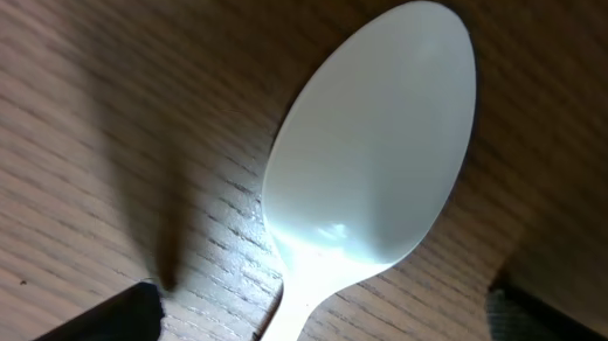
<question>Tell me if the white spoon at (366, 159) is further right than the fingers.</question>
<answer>Yes</answer>
